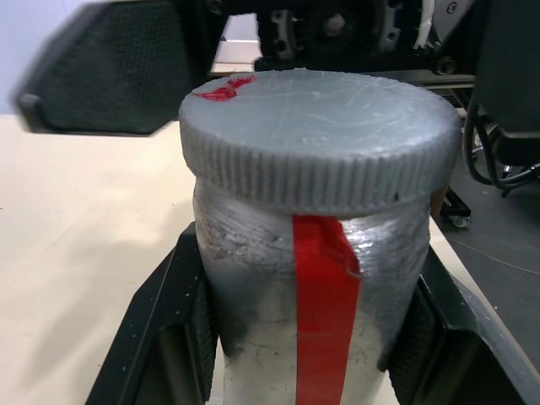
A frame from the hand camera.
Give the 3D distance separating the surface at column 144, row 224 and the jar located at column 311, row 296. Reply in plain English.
Measured in 3D, the distance from the surface at column 144, row 224 to the jar located at column 311, row 296 is 32.6 cm.
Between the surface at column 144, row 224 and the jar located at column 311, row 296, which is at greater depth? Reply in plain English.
Between the surface at column 144, row 224 and the jar located at column 311, row 296, the object deeper in the scene is the surface at column 144, row 224.
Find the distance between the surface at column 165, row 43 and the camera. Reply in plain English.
The surface at column 165, row 43 is at a depth of 7.5 cm.
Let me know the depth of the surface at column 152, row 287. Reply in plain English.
In camera coordinates, the surface at column 152, row 287 has a depth of 6.5 cm.
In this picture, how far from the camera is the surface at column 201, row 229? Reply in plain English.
The photo places the surface at column 201, row 229 at a depth of 6.3 cm.
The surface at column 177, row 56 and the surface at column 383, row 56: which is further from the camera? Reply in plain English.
Comparing the surface at column 177, row 56 with the surface at column 383, row 56, the object at greater depth is the surface at column 383, row 56.
